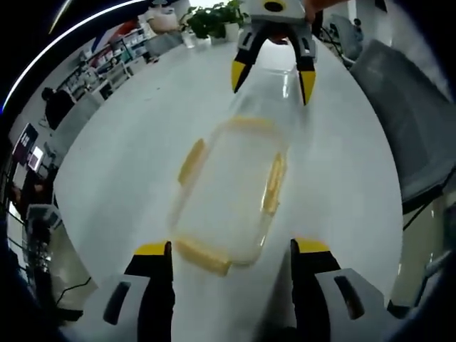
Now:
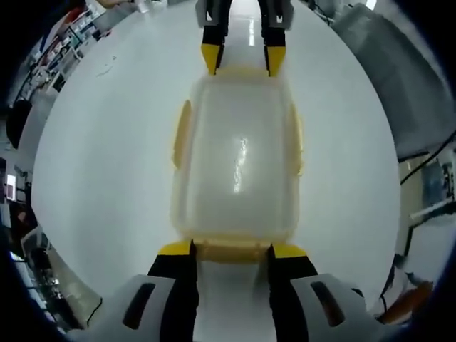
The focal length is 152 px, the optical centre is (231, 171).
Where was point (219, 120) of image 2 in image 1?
[224, 158]
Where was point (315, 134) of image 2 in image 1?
[305, 177]
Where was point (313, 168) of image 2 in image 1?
[296, 207]
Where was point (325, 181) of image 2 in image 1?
[307, 220]
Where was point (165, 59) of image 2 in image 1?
[197, 101]
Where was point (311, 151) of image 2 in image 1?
[297, 192]
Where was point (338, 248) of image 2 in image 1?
hidden
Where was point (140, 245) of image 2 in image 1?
[140, 240]
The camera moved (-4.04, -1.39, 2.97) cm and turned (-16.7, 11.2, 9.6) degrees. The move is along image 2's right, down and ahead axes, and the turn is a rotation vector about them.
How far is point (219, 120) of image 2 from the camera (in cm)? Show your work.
In image 1: (224, 158)
Lens distortion: small
With the camera's turn undone = (224, 158) rotated by (16.7, -11.2, -9.6) degrees = (186, 114)
Parallax in x = 186 - 219 = -33 px
Pixels from centre = 186 - 231 = -45 px
Depth = (focal length * move right - pixels from centre * move ahead) / parallax = (152 * (-4.04) - (-45) * 2.97) / (-33) = (-614.08 - (-133.65)) / (-33) = -480.43 / (-33) = 14.6 cm
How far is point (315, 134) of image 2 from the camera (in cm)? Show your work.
In image 1: (305, 177)
Lens distortion: too large to triangulate
Depth: about 14.2 cm
